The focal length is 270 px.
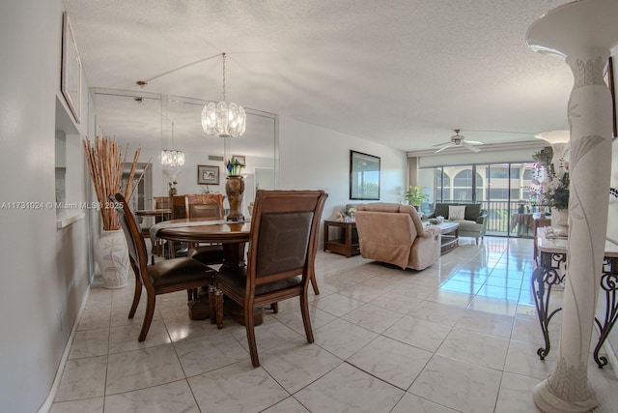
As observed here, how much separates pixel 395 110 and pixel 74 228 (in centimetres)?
411

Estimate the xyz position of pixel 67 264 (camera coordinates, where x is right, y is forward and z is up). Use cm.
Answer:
(-167, 184, -40)

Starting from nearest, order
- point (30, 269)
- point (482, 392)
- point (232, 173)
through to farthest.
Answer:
point (30, 269)
point (482, 392)
point (232, 173)

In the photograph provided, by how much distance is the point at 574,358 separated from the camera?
1.21 metres

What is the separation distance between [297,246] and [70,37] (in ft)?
7.52

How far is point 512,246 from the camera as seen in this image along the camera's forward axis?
219 inches

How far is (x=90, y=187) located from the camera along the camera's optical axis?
3.20 metres

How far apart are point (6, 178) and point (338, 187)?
16.1 feet

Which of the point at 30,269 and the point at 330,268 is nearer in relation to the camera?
the point at 30,269

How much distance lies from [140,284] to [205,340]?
25.0 inches

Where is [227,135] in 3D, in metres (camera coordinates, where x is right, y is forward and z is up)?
(-0.86, 2.83, 0.75)

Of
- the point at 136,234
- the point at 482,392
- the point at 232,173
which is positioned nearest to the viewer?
the point at 482,392

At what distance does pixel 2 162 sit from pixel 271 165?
3.58m

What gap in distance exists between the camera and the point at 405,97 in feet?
11.5

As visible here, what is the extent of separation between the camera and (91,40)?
220 cm

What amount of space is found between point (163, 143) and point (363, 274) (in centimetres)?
317

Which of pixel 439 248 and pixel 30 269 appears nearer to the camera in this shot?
pixel 30 269

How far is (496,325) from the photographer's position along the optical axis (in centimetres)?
204

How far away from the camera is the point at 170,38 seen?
2.18 meters

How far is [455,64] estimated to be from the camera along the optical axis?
2.60 meters

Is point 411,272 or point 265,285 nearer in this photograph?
point 265,285

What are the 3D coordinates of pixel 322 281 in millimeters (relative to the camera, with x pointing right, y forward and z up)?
(153, 3127, -881)

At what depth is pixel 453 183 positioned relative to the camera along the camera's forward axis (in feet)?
25.8
